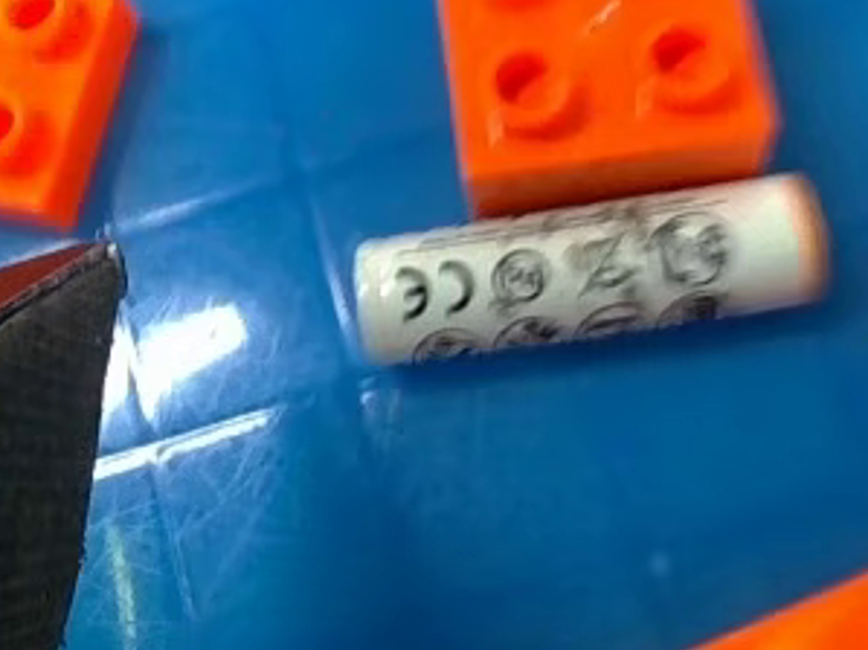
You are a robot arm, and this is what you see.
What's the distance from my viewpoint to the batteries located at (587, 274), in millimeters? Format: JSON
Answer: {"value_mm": 121}
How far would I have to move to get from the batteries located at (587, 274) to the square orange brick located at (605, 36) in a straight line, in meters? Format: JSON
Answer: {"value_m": 0.027}
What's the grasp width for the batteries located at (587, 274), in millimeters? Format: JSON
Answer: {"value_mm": 14}
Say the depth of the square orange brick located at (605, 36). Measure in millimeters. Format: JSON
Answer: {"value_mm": 127}
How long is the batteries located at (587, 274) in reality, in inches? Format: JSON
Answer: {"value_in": 2.0}
